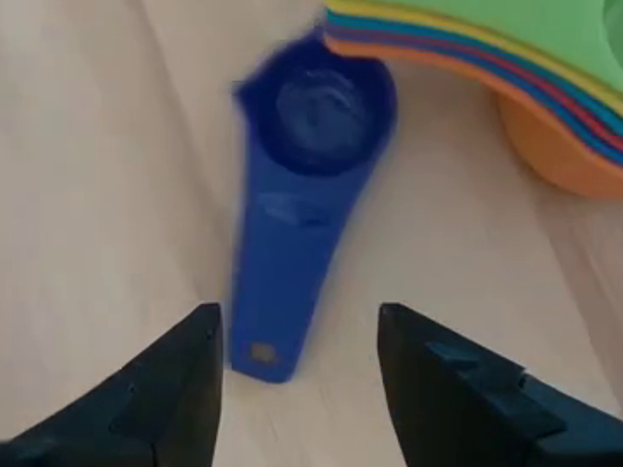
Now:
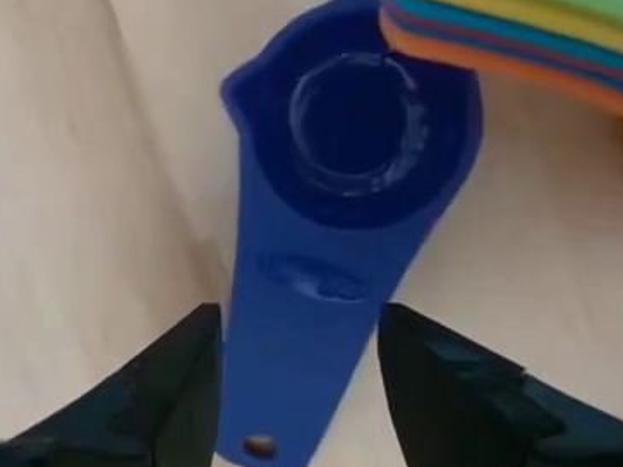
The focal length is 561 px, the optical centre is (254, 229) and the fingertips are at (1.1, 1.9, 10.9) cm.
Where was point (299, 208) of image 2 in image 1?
[284, 165]
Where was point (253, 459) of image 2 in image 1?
[257, 367]
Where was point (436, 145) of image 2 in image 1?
[369, 122]
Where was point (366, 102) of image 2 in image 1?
[323, 99]
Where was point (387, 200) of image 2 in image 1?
[337, 154]
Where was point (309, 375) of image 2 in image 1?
[295, 285]
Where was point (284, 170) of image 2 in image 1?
[274, 142]
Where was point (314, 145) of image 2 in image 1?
[293, 127]
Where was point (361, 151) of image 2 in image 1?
[322, 130]
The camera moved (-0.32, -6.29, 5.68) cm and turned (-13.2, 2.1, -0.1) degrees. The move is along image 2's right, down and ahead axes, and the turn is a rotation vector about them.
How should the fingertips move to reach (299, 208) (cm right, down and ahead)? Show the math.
Match in image 1: (284, 165)
Lens distortion: small
Corrected for the turn = (284, 165) rotated by (13.2, -2.1, 0.1) degrees = (265, 28)
Parallax in y = 28 − 208 = -180 px
Pixels from centre = 28 − 229 = -201 px
Depth = (focal length × move down − pixels from centre × move ahead) ÷ parallax = (561 × (-6.29) − (-201) × 5.68) ÷ (-180) = (-3528.69 − (-1141.68)) ÷ (-180) = -2387.01 ÷ (-180) = 13.3 cm
Right of the camera = (x − centre x) × depth ÷ focal length = (299 − 254) × 13.3 ÷ 561 = 1.1 cm
Down from the camera = (y − centre y) × depth ÷ focal length = (208 − 229) × 13.3 ÷ 561 = -0.5 cm
From the fingertips = (right, down, depth) − fingertips = (1.1, -0.5, 13.3) − (1.1, 1.9, 10.9) = (0.0, -2.4, 2.4) cm
Between the fingers? no
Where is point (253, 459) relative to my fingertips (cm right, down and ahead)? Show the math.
Match in image 1: (257, 367)
Lens distortion: small
Corrected for the turn = (257, 367) rotated by (13.2, -2.1, 0.1) degrees = (236, 235)
Parallax in y = 235 − 459 = -224 px
Pixels from centre = 235 − 229 = 6 px
Depth = (focal length × move down − pixels from centre × move ahead) ÷ parallax = (561 × (-6.29) − 6 × 5.68) ÷ (-224) = (-3528.69 − 34.08) ÷ (-224) = -3562.77 ÷ (-224) = 15.9 cm
Right of the camera = (x − centre x) × depth ÷ focal length = (253 − 254) × 15.9 ÷ 561 = 0.0 cm
Down from the camera = (y − centre y) × depth ÷ focal length = (459 − 229) × 15.9 ÷ 561 = 6.5 cm
From the fingertips = (right, down, depth) − fingertips = (0.0, 6.5, 15.9) − (1.1, 1.9, 10.9) = (-1.1, 4.6, 5.0) cm
Between the fingers? no
